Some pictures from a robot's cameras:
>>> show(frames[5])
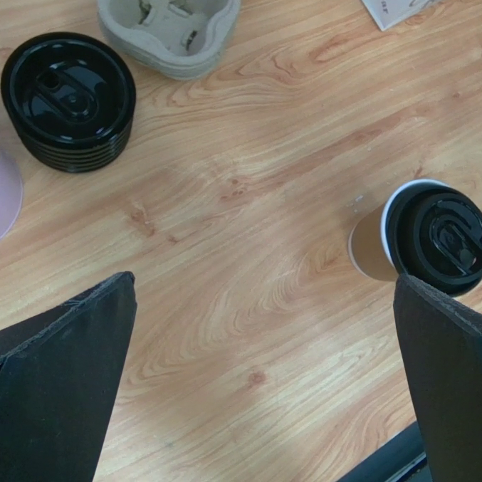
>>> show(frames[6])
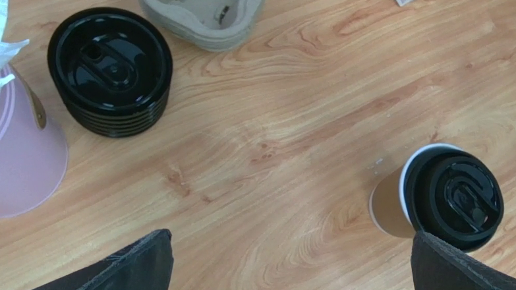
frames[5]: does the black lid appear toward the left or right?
left
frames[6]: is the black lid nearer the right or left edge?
left
